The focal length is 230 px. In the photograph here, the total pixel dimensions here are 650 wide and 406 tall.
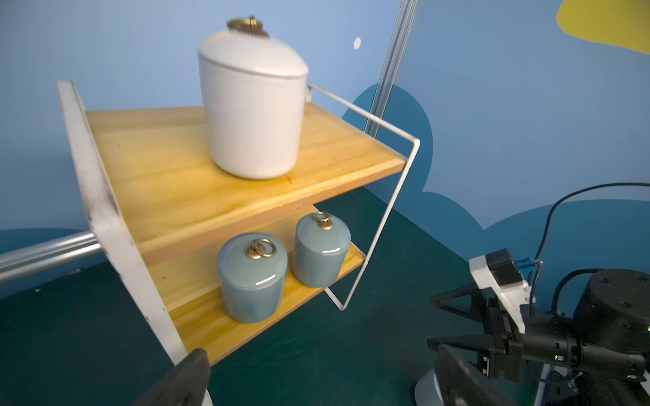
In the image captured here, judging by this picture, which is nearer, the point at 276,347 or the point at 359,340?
the point at 276,347

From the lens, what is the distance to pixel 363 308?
1.579 ft

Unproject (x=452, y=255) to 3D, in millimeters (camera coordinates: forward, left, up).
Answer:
(667, -374, -147)

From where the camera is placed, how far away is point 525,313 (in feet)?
0.947

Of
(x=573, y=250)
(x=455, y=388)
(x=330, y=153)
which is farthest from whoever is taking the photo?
(x=573, y=250)

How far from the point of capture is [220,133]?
0.162 metres

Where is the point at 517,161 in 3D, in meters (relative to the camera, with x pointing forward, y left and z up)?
(0.593, -0.486, 0.097)

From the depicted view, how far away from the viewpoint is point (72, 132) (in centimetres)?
14.3

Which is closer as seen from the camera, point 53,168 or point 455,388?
point 455,388

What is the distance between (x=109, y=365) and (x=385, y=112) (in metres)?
0.895

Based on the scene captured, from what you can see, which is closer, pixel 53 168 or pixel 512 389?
pixel 53 168

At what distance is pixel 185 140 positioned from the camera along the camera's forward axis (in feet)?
0.688

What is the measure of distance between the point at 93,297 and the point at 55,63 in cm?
34.5

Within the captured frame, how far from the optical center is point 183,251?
133mm

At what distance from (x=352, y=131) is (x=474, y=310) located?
0.324 metres

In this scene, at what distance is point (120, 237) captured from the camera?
0.337ft

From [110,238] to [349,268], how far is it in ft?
0.987

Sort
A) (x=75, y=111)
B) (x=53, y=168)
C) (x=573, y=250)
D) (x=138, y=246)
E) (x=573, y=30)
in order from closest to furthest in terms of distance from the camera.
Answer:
1. (x=138, y=246)
2. (x=75, y=111)
3. (x=53, y=168)
4. (x=573, y=30)
5. (x=573, y=250)

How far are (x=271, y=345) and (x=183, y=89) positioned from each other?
0.457m

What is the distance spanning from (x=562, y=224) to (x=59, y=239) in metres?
1.058

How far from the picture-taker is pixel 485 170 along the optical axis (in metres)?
0.646

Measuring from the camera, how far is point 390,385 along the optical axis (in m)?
0.383

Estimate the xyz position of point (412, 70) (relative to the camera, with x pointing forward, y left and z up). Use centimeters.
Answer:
(72.3, -26.3, 37.2)
